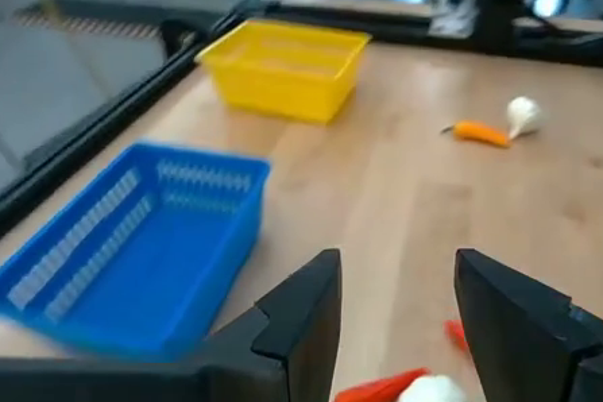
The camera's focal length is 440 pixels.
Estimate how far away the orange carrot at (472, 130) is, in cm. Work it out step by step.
Physical size: about 5.5 cm
Endpoints: (452, 126), (507, 138)
Size in the image = sqrt((507 - 452)^2 + (138 - 126)^2) = 56 px
Depth = focal length * physical size / size in the image = 440 * 5.5 / 56 = 43.2 cm
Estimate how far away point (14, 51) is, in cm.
249.3
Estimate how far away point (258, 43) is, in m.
0.522
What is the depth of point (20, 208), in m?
0.342
